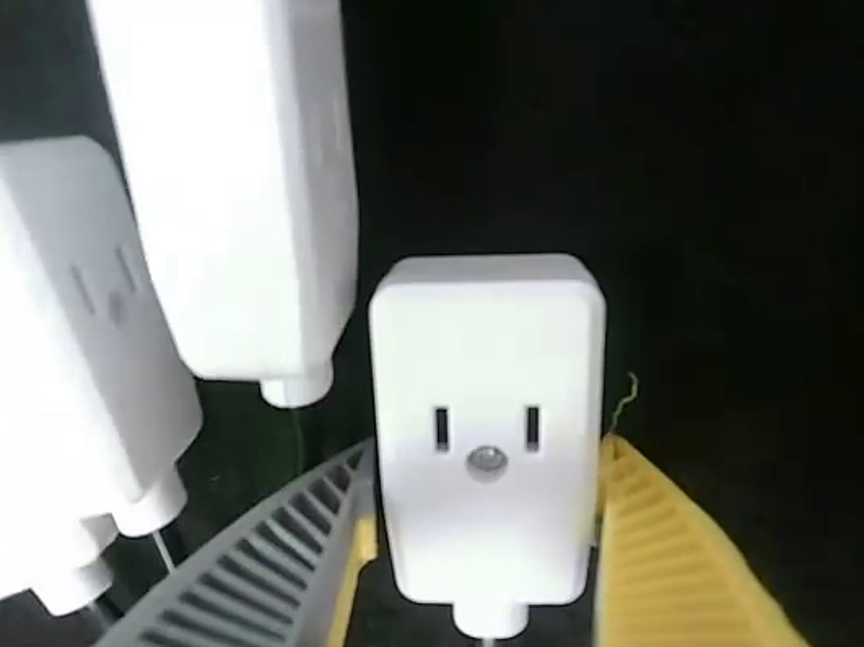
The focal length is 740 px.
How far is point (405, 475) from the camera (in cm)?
11.1
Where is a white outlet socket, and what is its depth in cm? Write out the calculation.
Pixel: (485, 390)
Endpoints: (379, 465), (597, 465)
Apparent span = 597 - 379 = 218 px
Real span: about 3.2 cm
Distance from the camera = focal length * real span / apparent span = 740 * 3.2 / 218 = 10.9 cm
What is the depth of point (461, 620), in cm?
12.1
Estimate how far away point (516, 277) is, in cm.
10.0
